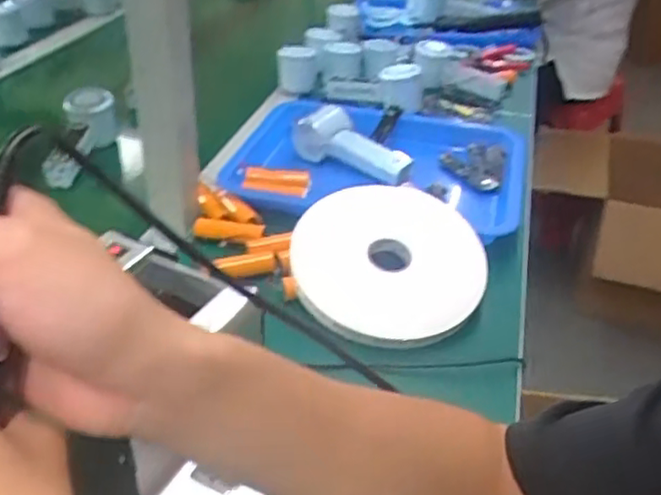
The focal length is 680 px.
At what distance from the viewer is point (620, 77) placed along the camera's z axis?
6.254 ft

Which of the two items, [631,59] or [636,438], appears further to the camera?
[631,59]

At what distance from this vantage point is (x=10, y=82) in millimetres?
1021

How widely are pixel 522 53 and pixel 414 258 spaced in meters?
0.753

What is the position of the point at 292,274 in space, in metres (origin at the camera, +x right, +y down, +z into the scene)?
(-0.035, 0.026, 0.629)

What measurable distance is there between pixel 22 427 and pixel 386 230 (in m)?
0.439

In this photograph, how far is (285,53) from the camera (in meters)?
0.985

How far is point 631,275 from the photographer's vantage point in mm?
1555

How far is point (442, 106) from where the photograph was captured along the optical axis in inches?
39.47

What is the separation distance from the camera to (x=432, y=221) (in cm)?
65.0

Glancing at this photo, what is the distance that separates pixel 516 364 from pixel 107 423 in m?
0.389

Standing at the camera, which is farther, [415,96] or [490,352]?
[415,96]

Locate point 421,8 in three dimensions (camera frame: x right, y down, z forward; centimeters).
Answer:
(18.3, -48.0, 135.8)

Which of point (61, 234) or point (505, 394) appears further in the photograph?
point (505, 394)

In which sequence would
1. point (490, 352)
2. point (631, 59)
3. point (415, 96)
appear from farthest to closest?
point (631, 59), point (415, 96), point (490, 352)

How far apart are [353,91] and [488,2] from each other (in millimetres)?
645

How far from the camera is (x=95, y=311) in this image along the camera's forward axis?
244 mm

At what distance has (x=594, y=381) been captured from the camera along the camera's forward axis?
1588mm

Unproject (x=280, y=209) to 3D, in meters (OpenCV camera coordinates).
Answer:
(-0.054, -0.041, 0.728)

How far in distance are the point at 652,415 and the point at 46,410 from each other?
27.8cm

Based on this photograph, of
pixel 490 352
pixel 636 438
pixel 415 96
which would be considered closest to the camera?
pixel 636 438

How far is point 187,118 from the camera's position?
2.317 ft

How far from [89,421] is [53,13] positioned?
1.244 meters
